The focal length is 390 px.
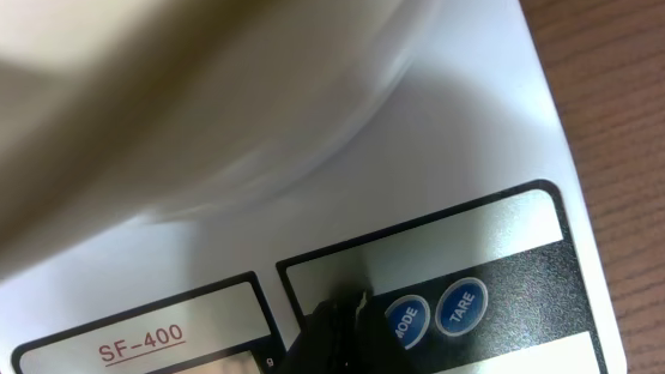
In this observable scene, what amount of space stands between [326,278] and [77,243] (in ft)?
0.205

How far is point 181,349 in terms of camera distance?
9.9cm

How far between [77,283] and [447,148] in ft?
0.316

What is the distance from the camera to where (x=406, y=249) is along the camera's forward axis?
0.298ft

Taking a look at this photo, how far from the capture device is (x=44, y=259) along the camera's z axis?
10.0 centimetres

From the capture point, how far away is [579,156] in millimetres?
105

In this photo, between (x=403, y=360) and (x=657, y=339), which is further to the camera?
(x=657, y=339)

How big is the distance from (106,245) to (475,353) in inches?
3.71

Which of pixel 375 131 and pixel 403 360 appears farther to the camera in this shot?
pixel 375 131

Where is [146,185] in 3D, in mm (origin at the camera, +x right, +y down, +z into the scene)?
(-45, 0, 96)

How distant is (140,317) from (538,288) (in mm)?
97

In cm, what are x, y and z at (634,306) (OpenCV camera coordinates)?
(8.4, 3.3, 10.3)

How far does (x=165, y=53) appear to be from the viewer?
0.312ft

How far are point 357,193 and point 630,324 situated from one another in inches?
3.39

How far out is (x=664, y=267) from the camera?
0.102m

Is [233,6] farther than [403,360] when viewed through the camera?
Yes

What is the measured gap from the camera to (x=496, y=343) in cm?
9.2

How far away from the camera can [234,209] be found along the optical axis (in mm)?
94

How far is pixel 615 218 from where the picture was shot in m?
0.103

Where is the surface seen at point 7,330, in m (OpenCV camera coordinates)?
(-0.082, 0.036, 0.102)

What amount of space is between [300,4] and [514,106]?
0.054 metres
